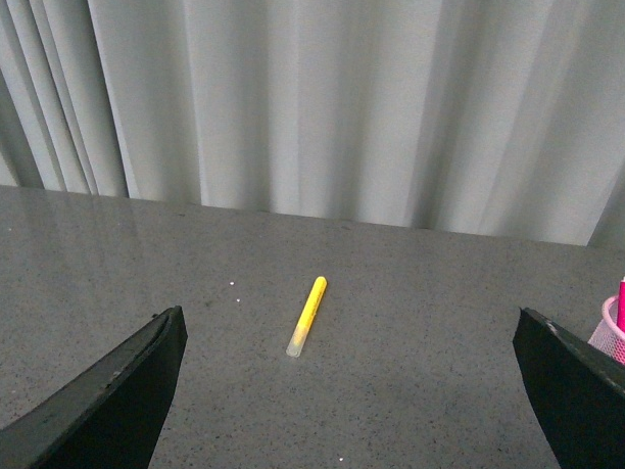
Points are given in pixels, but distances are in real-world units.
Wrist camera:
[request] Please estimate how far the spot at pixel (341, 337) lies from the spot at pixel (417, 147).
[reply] approx. 12.3in
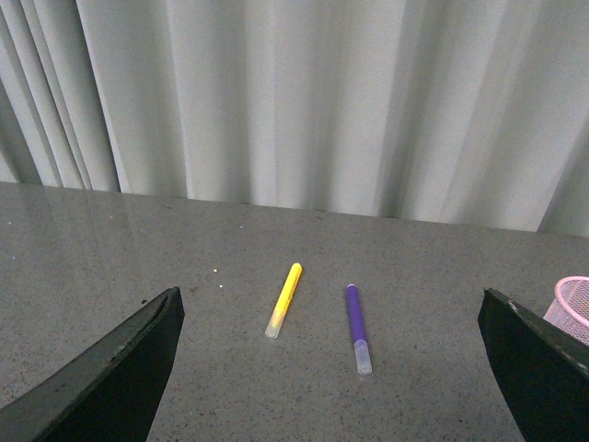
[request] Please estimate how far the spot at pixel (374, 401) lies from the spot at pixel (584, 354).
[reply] approx. 12.9in
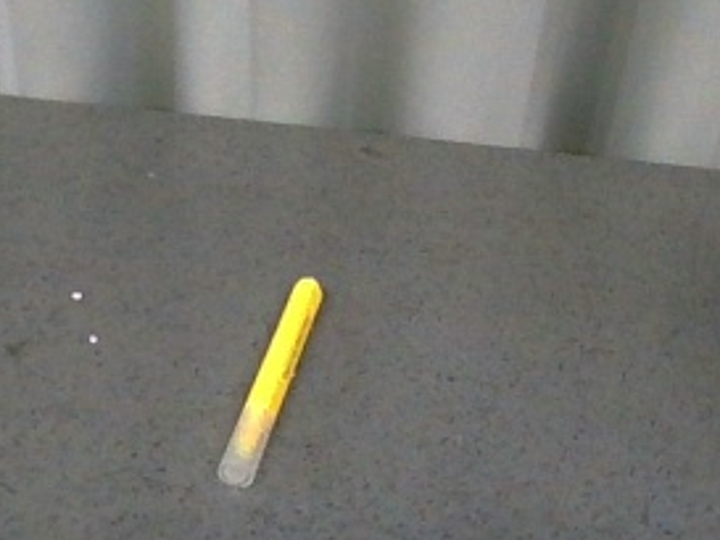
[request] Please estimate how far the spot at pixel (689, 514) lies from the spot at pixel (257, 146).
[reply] approx. 13.7in
